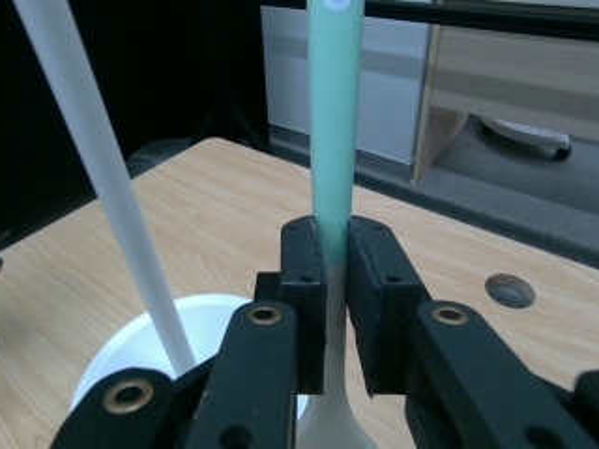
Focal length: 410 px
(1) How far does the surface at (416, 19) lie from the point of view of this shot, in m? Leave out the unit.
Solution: 1.013
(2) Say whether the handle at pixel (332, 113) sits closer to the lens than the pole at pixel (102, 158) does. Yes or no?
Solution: yes
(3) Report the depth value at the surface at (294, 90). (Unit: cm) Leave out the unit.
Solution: 174.3
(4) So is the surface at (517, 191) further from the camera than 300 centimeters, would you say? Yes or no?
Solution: no
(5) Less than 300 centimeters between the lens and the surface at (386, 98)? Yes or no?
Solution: yes
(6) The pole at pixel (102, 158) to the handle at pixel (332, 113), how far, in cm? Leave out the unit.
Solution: 15.9
